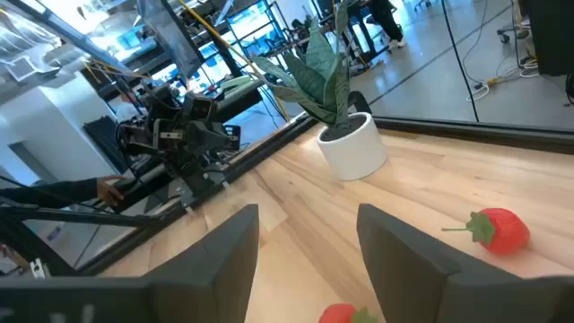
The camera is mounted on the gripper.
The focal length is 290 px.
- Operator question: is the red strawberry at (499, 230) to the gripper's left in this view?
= no
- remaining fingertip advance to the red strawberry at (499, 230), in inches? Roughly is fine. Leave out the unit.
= 4
